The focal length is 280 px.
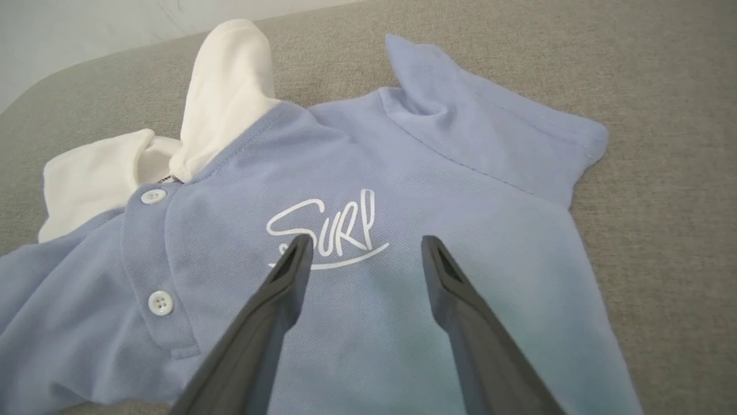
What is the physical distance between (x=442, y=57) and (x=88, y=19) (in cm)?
73.3

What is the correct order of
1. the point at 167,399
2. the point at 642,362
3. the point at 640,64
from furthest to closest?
the point at 640,64 > the point at 167,399 > the point at 642,362

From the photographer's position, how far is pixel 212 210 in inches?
5.84

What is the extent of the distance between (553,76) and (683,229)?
12.3 centimetres

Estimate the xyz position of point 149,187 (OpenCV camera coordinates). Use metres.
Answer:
(-0.126, -0.011, 0.163)

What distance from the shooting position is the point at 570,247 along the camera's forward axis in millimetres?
118

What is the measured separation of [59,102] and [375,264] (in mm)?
483

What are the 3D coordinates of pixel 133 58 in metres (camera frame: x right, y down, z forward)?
(-0.315, -0.201, 0.371)

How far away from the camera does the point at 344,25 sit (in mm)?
291

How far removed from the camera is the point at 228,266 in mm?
138

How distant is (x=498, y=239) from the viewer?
0.391 feet

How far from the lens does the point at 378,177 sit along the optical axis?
0.145m

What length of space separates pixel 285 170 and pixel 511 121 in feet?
0.418

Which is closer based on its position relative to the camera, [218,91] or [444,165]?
[444,165]

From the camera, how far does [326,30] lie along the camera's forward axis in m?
0.290

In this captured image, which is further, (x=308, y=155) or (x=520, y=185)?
(x=308, y=155)

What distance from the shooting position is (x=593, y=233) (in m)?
0.143

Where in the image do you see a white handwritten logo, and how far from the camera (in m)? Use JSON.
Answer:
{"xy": [328, 230], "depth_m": 0.136}
